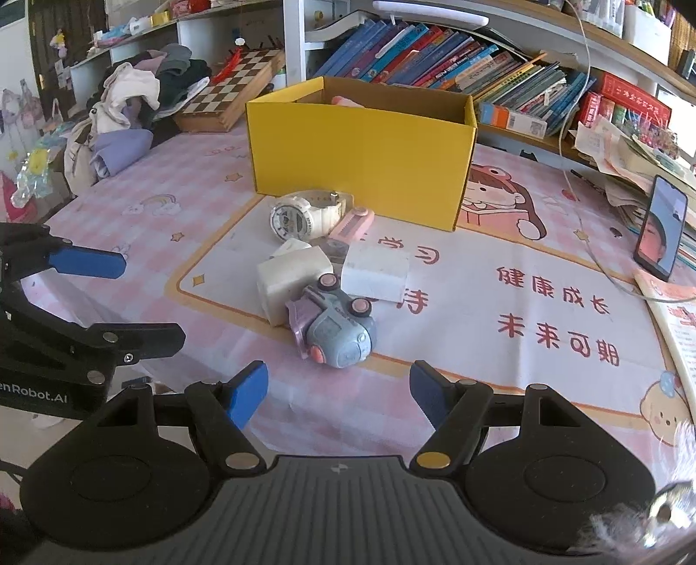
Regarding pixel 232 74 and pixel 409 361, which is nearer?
pixel 409 361

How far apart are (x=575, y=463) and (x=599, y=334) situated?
26.9 cm

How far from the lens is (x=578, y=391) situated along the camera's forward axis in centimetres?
19.0

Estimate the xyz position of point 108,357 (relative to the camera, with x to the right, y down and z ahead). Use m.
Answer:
(-0.091, 0.027, 0.103)

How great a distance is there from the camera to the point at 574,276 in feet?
0.927

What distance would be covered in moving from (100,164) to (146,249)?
14.29 inches

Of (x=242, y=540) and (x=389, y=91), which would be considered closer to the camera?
(x=242, y=540)

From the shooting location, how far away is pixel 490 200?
386mm

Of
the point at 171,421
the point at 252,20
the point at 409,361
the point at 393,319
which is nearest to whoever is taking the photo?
the point at 171,421

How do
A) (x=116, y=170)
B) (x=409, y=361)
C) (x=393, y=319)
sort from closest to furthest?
(x=409, y=361), (x=393, y=319), (x=116, y=170)

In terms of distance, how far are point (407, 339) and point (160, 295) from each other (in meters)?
0.214

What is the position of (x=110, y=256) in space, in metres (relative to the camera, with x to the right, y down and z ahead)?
(-0.152, -0.022, 0.178)

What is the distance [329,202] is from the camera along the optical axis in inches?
13.52

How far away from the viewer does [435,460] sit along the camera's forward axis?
5.5 cm

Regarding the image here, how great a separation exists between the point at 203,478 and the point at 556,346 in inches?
10.61

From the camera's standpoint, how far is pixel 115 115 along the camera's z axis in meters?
0.478

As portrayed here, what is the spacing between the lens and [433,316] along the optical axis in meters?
0.247

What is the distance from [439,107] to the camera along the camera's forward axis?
0.408m

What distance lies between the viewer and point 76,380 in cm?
8.3

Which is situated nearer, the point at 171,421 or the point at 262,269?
the point at 171,421

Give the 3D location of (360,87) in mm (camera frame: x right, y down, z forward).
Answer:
(35, -311, 429)

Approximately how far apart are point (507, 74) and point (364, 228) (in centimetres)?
53.9

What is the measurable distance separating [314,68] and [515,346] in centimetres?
73.5
